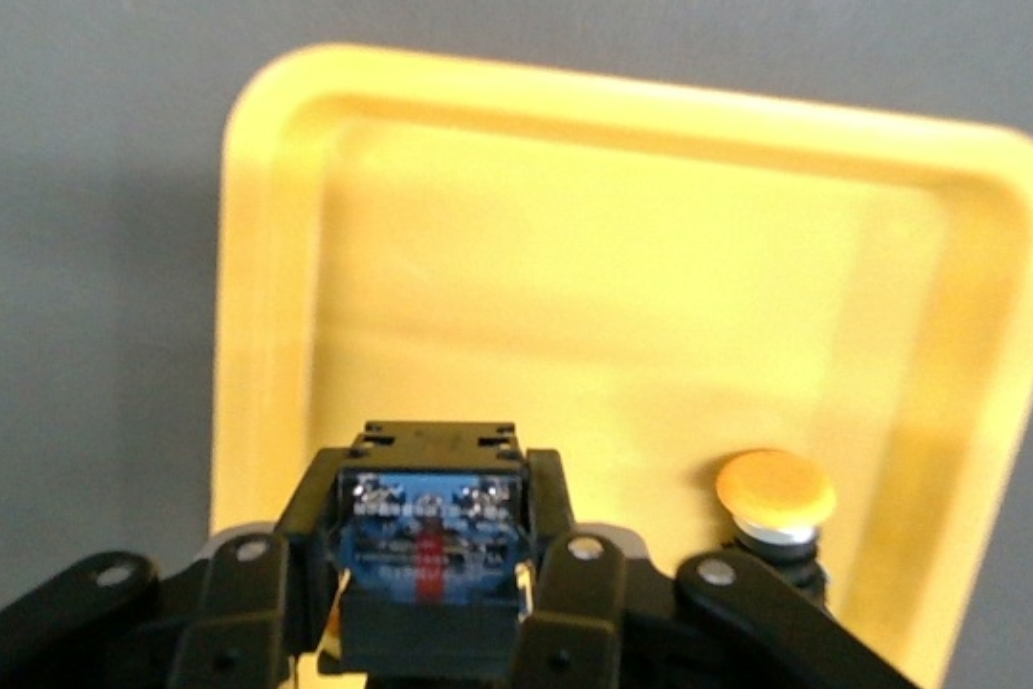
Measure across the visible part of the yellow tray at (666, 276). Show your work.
Actual span ≈ 26.7 cm
Edges: (222, 240), (1024, 422)
Span in pixels = √((1024 − 222)² + (422 − 240)²) = 822 px
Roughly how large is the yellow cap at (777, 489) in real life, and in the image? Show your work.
Actual span ≈ 3.8 cm
Edges: (716, 489), (833, 489)
Span in pixels = 833 − 716 = 117 px
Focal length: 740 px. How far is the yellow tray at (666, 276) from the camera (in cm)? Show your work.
Distance = focal length × actual span ÷ span in pixels = 740 × 26.7 ÷ 822 = 24.0 cm
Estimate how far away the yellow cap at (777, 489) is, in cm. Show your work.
Distance = focal length × actual span ÷ span in pixels = 740 × 3.8 ÷ 117 = 24.0 cm
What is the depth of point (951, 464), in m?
0.249
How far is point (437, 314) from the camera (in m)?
0.270
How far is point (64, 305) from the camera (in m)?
0.280
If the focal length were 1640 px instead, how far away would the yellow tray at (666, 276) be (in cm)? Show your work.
Distance = focal length × actual span ÷ span in pixels = 1640 × 26.7 ÷ 822 = 53.3 cm
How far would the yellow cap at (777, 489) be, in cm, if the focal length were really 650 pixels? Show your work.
Distance = focal length × actual span ÷ span in pixels = 650 × 3.8 ÷ 117 = 21.1 cm
